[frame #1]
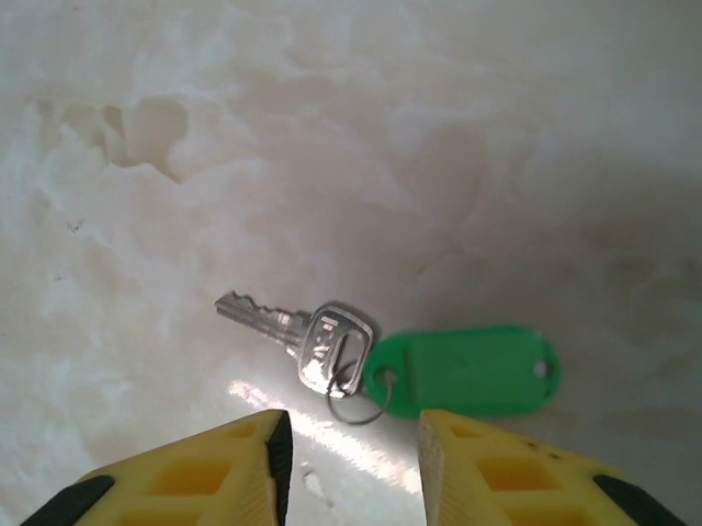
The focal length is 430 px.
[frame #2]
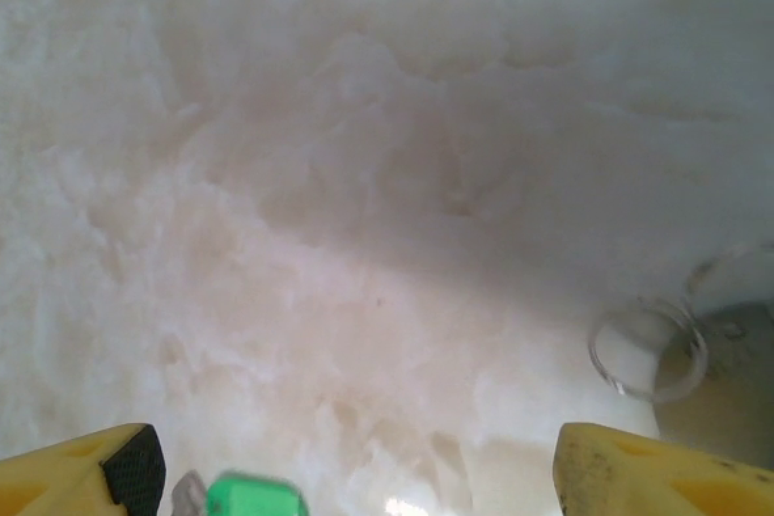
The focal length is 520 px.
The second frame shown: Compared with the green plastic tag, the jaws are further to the right in the image.
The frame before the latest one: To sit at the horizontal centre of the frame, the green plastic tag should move left.
